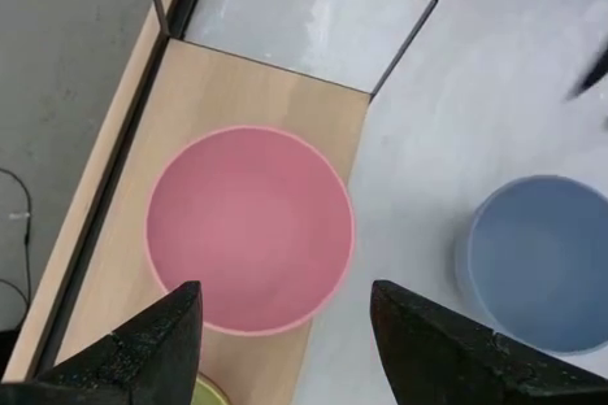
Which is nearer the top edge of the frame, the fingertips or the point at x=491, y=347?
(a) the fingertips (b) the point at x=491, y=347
a
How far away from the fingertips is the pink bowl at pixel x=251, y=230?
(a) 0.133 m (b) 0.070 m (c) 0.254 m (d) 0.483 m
c
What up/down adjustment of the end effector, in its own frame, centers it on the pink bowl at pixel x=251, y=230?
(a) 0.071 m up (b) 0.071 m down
b
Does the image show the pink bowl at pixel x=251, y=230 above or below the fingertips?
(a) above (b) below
a
